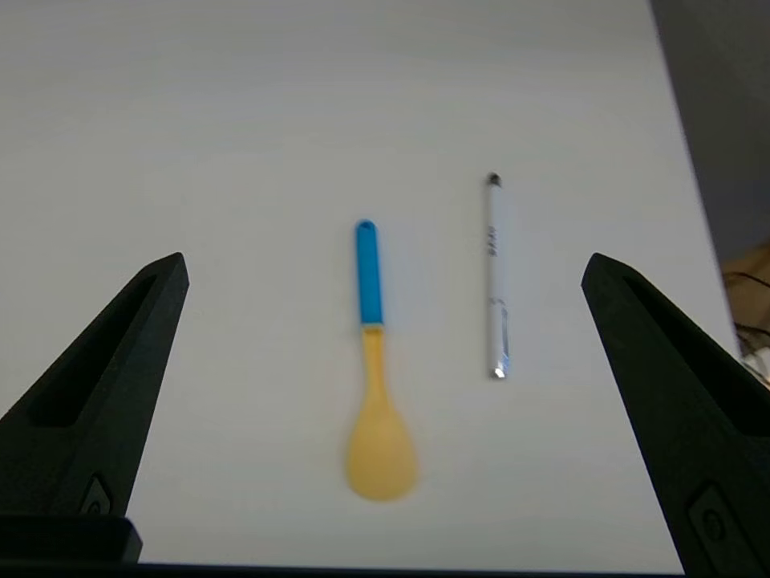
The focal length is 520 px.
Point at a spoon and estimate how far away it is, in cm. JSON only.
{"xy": [372, 361], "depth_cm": 36.8}
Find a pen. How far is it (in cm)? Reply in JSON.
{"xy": [494, 278], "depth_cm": 38.5}
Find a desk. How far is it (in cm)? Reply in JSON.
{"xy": [62, 121], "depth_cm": 46.7}
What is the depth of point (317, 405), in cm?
36.7
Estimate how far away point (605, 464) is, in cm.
33.9
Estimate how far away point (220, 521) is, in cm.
34.7
